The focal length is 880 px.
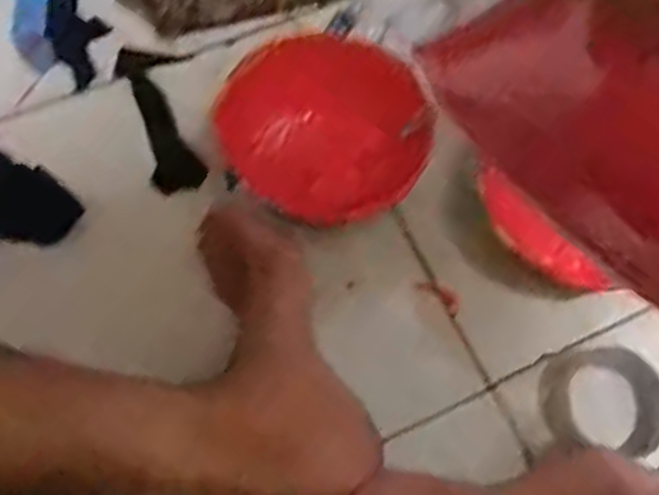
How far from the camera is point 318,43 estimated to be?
75.3 centimetres

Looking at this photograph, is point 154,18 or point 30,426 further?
point 154,18

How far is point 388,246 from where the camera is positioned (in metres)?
0.745

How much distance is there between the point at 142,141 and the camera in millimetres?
788

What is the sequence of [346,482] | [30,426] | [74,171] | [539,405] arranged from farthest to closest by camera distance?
[74,171] → [539,405] → [346,482] → [30,426]

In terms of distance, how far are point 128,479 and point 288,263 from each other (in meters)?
0.196

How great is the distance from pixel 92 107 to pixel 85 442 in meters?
0.344

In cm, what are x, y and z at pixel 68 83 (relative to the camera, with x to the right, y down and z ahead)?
(-24.1, -15.2, 81.3)

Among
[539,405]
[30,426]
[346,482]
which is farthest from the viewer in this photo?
[539,405]

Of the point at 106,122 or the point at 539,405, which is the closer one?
the point at 539,405

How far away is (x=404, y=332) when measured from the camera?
725mm

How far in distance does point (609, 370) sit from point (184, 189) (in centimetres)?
37.9

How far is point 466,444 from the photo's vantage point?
688 mm

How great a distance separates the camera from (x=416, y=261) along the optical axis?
0.747m

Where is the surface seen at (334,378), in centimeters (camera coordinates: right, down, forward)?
(0.4, 9.2, 65.8)

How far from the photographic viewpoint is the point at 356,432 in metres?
0.642

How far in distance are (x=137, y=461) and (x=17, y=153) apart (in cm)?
33.3

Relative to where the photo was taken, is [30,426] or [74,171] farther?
[74,171]

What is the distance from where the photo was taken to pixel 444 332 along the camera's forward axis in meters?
0.731

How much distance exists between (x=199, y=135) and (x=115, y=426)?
301 millimetres

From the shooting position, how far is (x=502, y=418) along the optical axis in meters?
0.699

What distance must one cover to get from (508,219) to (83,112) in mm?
391

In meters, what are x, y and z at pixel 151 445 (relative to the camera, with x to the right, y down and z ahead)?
(-0.112, 0.123, 0.586)
